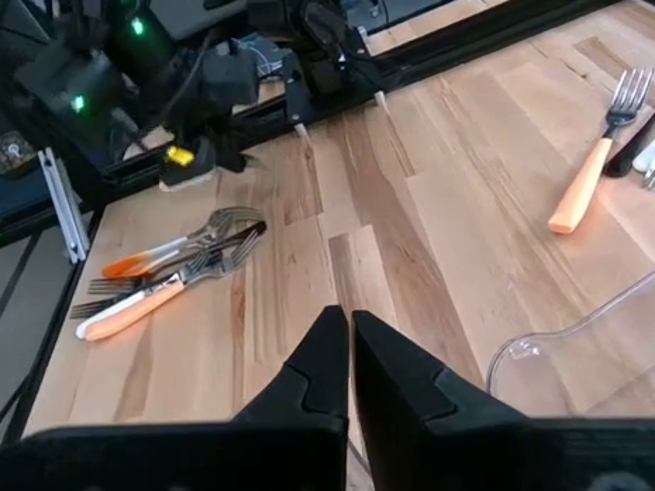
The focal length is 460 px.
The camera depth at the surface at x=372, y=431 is 0.083 meters.
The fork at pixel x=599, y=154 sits 0.385 meters from the camera.
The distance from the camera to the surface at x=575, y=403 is 0.274 meters.
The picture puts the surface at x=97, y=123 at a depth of 0.394 meters.
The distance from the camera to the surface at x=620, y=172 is 0.372 meters.
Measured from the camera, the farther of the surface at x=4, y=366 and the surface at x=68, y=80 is the surface at x=4, y=366.
